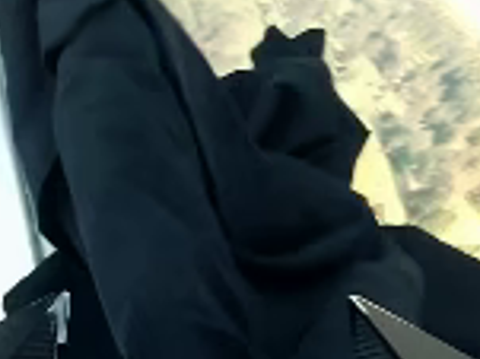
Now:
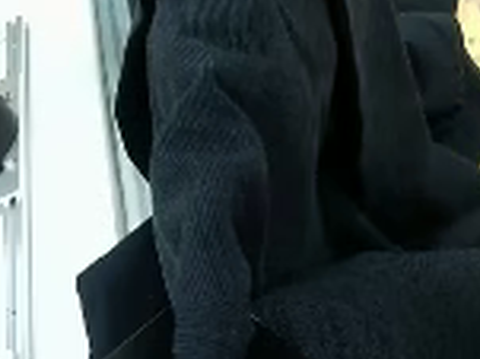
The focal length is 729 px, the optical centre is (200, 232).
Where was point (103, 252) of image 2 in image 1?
[24, 275]
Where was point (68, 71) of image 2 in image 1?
out of view
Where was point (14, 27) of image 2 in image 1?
out of view
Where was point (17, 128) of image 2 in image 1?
out of view
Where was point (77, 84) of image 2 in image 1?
out of view
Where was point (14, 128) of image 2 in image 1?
out of view
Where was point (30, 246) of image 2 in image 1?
out of view
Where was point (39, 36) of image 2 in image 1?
out of view
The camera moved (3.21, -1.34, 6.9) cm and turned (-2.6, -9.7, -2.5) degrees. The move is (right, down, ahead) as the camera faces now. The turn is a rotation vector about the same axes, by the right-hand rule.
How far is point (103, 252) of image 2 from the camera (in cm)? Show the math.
In image 1: (24, 275)
Lens distortion: small
Without the rotation = (24, 275) rotated by (2.6, 9.7, 2.5) degrees = (150, 236)
Parallax in x = 150 - 103 = 47 px
Pixels from centre = 150 - 200 = -50 px
Depth = (focal length · move right - pixels from centre · move ahead) / parallax = (729 · 3.21 - (-50) · 6.9) / 47 = (2340.09 - (-345)) / 47 = 2685.09 / 47 = 57.1 cm
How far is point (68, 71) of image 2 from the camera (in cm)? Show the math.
In image 1: out of view, so can't triangulate
Depth ≈ 75.9 cm
